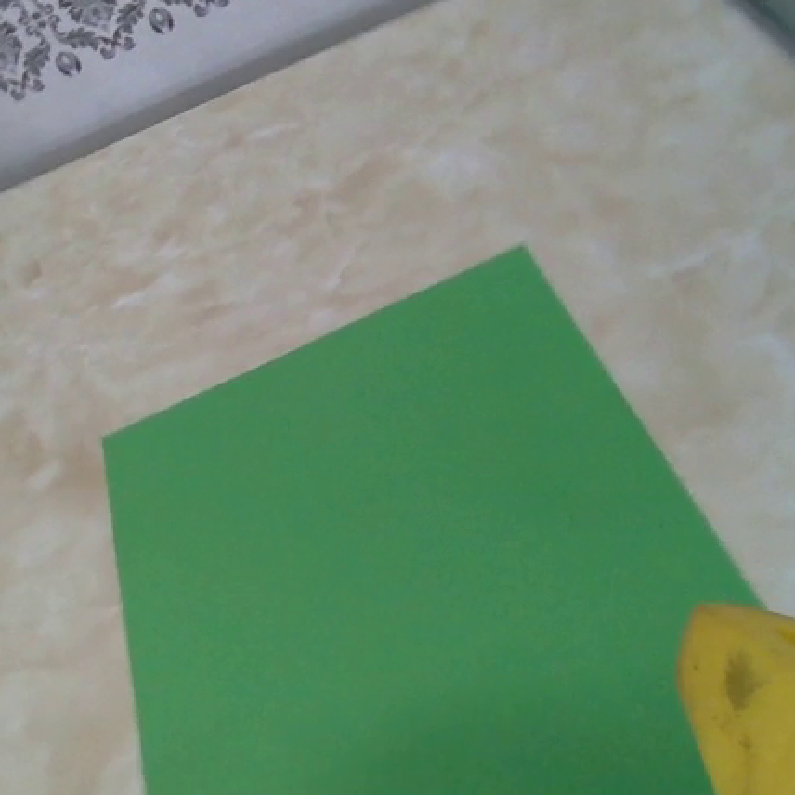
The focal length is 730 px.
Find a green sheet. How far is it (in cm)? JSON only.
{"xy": [418, 561], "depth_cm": 24.5}
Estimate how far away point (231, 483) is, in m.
0.28
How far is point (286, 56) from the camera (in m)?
0.44
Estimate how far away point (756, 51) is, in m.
0.32
